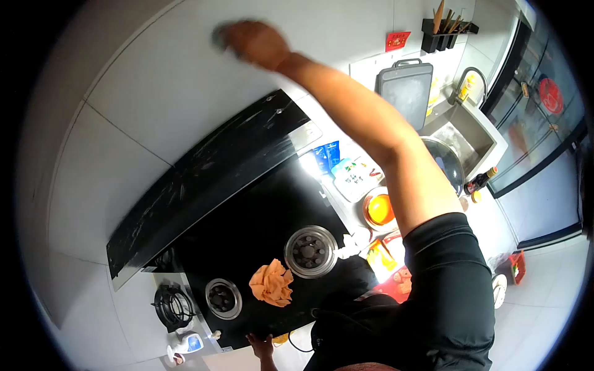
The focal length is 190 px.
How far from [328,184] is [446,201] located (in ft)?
2.093

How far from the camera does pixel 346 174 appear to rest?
2.645 feet

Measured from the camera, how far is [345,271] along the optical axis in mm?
730

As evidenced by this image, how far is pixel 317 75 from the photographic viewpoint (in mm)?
273

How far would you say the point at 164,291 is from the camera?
72.6 centimetres

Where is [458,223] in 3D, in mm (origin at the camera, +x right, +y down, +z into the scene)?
(180, 37, 169)

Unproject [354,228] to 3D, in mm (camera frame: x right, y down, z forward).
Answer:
(198, 150, 749)

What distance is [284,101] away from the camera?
1.356 feet

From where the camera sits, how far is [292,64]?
0.927 ft

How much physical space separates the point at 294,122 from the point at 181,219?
1.092 feet

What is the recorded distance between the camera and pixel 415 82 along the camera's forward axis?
600 millimetres

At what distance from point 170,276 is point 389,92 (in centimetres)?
149.4

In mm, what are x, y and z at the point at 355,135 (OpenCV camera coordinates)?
(77, -88, 277)

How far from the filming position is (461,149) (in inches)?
36.61

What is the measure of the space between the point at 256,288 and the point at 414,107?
3.438 feet

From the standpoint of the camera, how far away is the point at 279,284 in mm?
701

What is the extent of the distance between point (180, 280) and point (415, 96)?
155.3 cm
